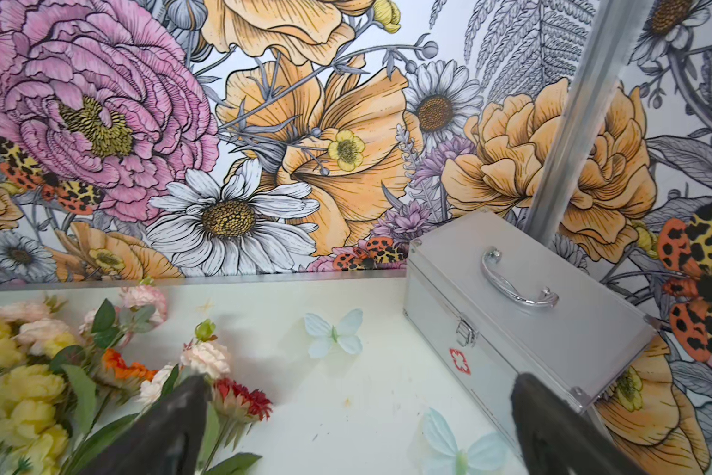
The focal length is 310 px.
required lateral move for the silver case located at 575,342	right
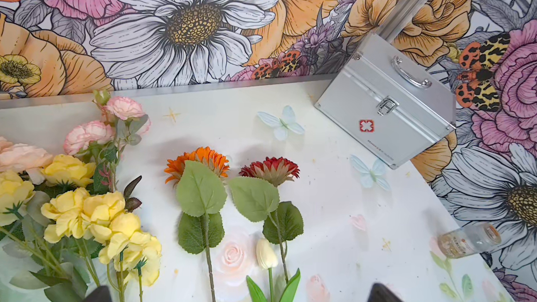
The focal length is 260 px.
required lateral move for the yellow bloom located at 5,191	left
